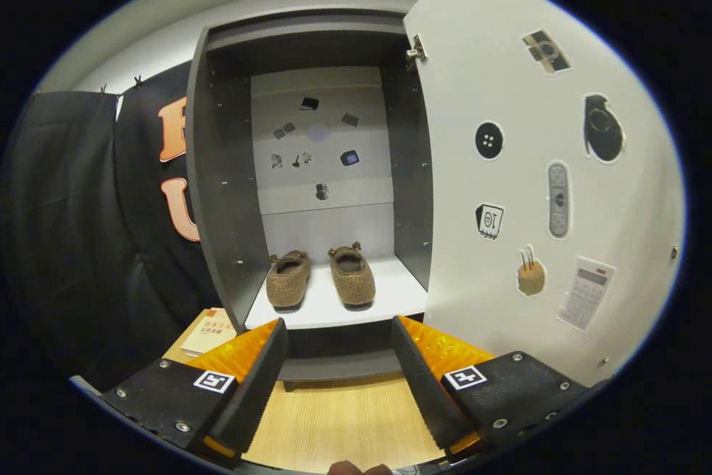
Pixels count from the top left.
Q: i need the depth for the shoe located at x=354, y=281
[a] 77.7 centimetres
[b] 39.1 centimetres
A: [b]
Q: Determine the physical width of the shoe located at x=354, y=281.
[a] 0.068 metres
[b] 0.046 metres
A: [a]
